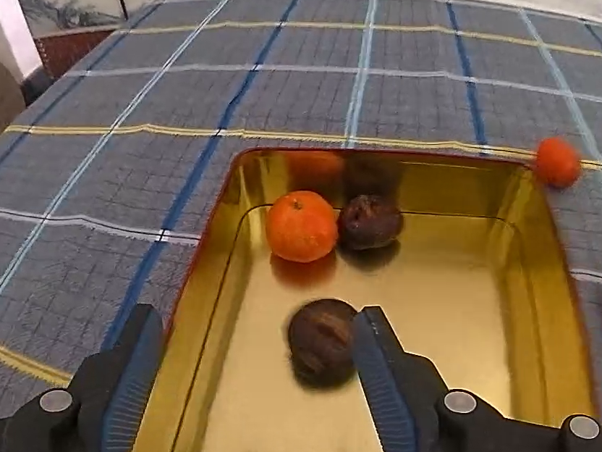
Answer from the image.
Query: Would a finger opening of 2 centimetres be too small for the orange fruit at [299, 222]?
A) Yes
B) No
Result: A
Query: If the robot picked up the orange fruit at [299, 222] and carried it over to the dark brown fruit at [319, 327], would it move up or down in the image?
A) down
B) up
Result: A
